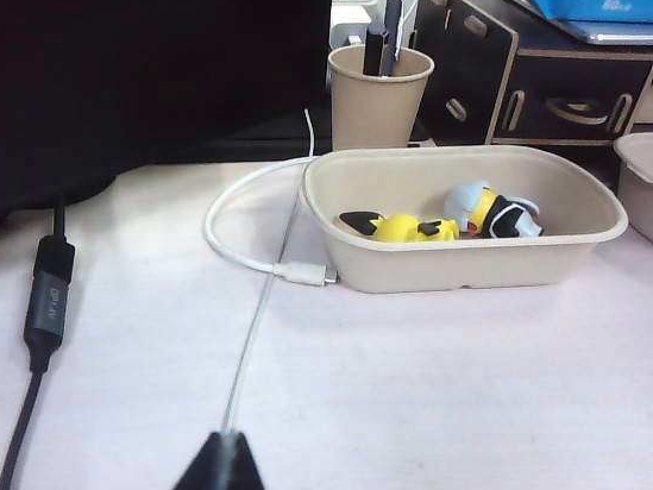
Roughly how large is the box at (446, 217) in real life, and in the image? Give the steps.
Real size: about 17.7 cm
Endpoints: (318, 223), (623, 210)
Apparent size = sqrt((623 - 318)^2 + (223 - 210)^2) = 305 px
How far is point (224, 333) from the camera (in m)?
0.296
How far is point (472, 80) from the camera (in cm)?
41.0
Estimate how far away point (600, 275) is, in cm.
34.4
